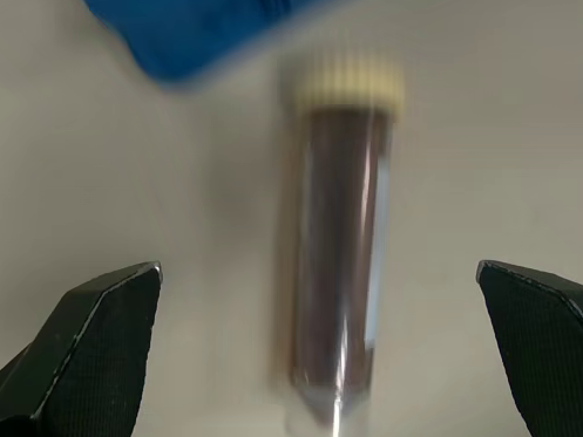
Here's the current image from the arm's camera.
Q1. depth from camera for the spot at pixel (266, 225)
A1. 17.4 centimetres, roughly.

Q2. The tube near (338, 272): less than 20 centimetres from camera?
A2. Yes.

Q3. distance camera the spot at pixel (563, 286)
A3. I'd say 7.8 centimetres.

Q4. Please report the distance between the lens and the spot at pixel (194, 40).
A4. It's roughly 17.5 centimetres from the lens.

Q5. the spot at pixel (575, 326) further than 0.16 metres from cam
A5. No.

